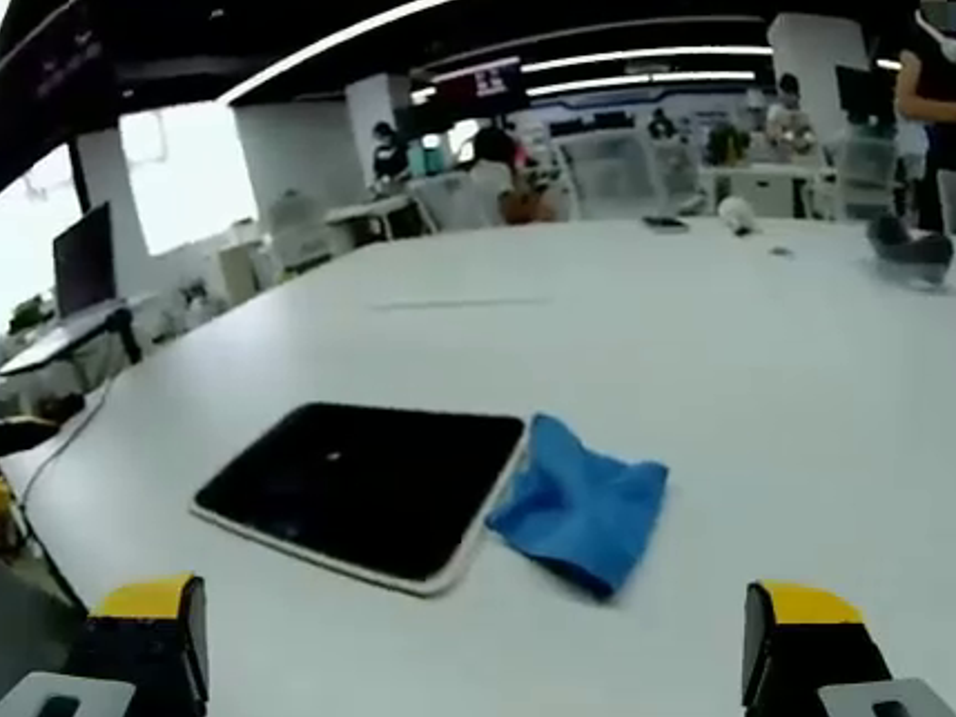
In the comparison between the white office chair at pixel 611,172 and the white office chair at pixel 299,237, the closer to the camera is the white office chair at pixel 611,172.
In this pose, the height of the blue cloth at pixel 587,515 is 3.0 centimetres.
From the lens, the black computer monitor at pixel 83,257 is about 83.5 centimetres away.
